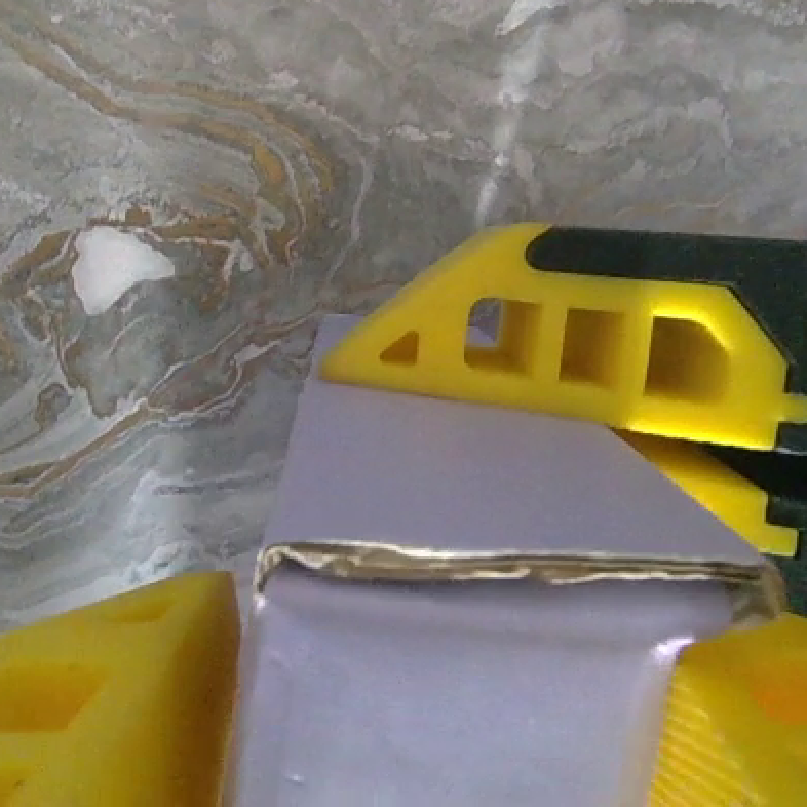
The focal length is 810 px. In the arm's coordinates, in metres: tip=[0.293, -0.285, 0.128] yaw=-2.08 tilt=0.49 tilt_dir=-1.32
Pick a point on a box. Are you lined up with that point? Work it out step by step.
Box: pixel (485, 582)
Going straight down, the gripper lands at: (417, 618)
Gap right in the image ≈ -0.006 m, ignoring height (the point only appears right of the landing spot because of the viewpoint)
Gap up in the image ≈ 0.019 m
Image right, in the arm's axes = (cos(yaw), sin(yaw)) = (cos(-2.08), sin(-2.08)) = (-0.487, -0.873)
Image up, in the arm's axes = (-sin(yaw), cos(yaw)) = (0.873, -0.487)
Move = gap right · image right + gap up · image up = -0.006 · (-0.487, -0.873) + 0.019 · (0.873, -0.487) = (0.020, -0.004) m
New position = tip + move = (0.293, -0.285) + (0.020, -0.004) = (0.313, -0.289) m
Length of the move = √(0.020² + (-0.004)²) = 0.02040 m
Lined up (within 0.02 m)? 0.02040 ≥ 0.02, so no
